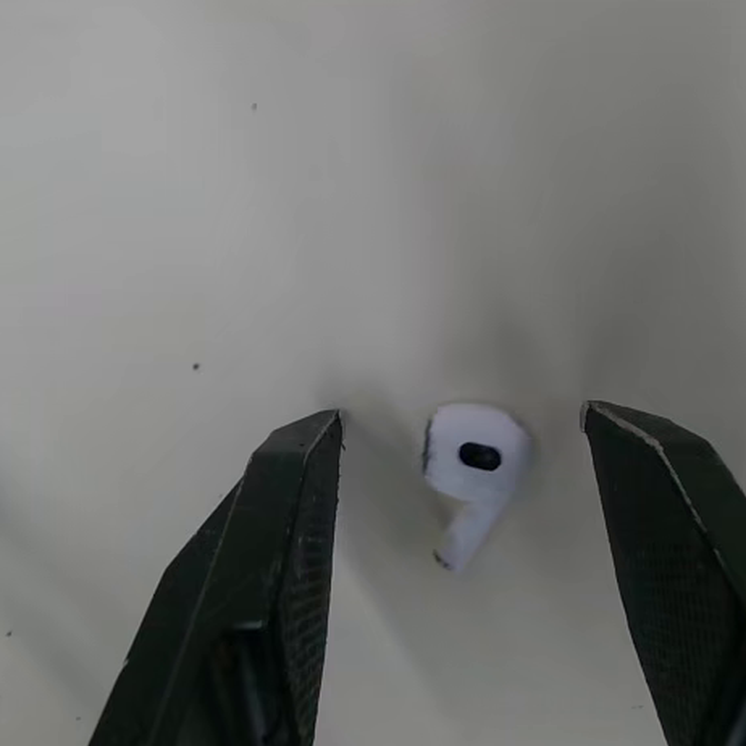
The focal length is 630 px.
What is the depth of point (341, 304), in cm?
9.6
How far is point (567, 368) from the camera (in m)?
0.098
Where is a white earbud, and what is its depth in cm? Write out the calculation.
Location: (478, 449)
Opposite edges: (423, 457), (502, 506)
Size in pixels = sqrt((502 - 423)^2 + (506 - 457)^2) = 93 px
Actual size: about 1.6 cm
Distance = focal length * actual size / size in pixels = 630 * 1.6 / 93 = 10.8 cm
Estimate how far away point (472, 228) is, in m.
0.092
